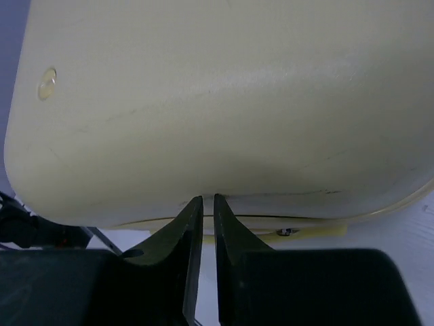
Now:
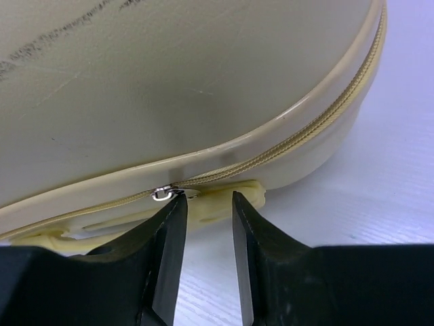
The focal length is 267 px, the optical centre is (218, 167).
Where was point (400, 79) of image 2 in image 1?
out of view
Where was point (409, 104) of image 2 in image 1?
out of view
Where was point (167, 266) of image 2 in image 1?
on the gripper
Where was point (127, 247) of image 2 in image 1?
on the gripper
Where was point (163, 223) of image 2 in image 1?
on the gripper
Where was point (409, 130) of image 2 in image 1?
out of view
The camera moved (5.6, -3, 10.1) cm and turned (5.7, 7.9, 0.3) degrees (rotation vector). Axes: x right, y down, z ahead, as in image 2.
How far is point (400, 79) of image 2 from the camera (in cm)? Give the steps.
Match in image 1: out of view, so can't triangulate
Depth by eye: about 22.1 cm
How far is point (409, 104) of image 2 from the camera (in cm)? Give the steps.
Match in image 1: out of view, so can't triangulate
Depth by eye: about 21.1 cm
